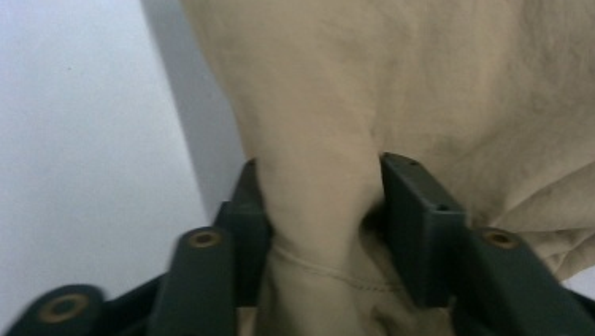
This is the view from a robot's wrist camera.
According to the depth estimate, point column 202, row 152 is 116mm from the camera.
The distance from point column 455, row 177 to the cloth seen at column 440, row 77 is 32mm.
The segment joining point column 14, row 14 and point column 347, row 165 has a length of 128mm.
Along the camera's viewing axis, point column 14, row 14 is 118mm out.
